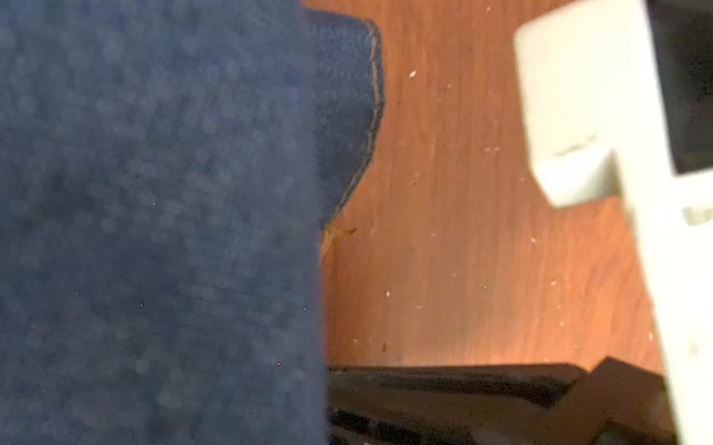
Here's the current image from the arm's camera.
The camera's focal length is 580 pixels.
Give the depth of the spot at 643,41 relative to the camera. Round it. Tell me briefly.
11 cm.

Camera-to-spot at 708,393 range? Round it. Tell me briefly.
The depth is 9 cm.

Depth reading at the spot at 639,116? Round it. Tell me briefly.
The camera is 10 cm from the spot at 639,116.

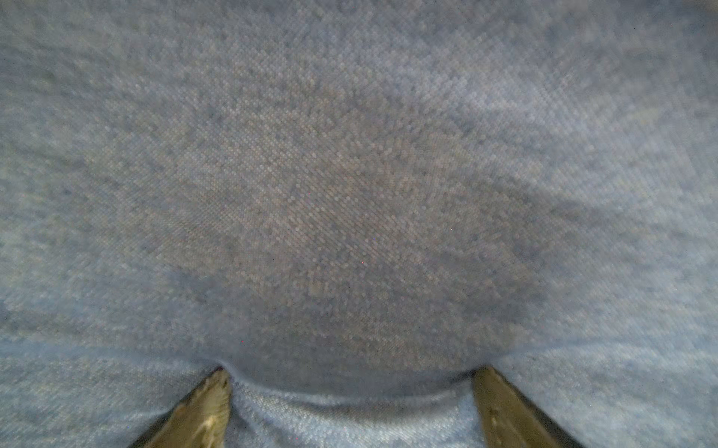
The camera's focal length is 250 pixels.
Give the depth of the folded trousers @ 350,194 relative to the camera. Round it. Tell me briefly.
8 cm.

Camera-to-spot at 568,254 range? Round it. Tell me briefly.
The depth is 8 cm.

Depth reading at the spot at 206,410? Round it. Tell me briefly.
The camera is 8 cm from the spot at 206,410.

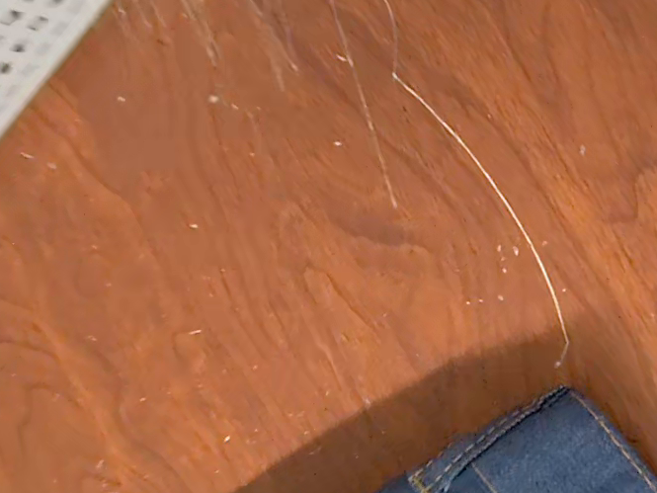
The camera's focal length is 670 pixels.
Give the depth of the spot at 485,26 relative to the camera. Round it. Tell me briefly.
24 cm.

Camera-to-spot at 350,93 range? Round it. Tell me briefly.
The depth is 26 cm.

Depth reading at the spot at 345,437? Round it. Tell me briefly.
The camera is 25 cm from the spot at 345,437.

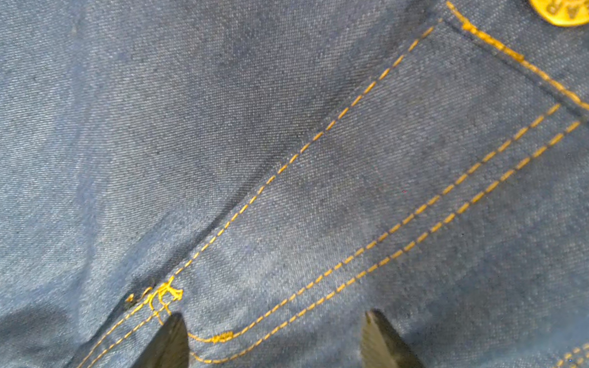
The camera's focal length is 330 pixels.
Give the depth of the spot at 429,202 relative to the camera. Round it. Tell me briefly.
10 cm.

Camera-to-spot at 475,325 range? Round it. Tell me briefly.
The depth is 10 cm.

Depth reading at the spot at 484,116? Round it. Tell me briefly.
The camera is 9 cm from the spot at 484,116.

